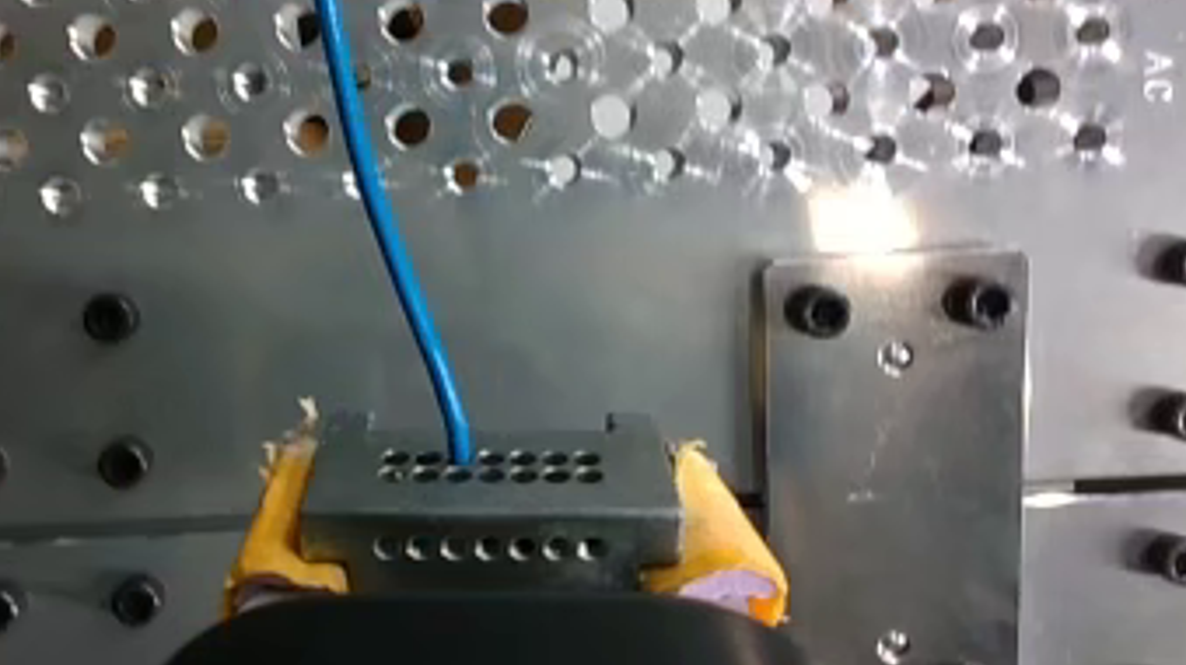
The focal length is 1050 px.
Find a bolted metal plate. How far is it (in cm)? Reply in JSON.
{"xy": [893, 407], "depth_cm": 20.8}
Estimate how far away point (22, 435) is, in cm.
21.7
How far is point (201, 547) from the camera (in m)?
0.220
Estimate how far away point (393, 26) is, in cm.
20.5
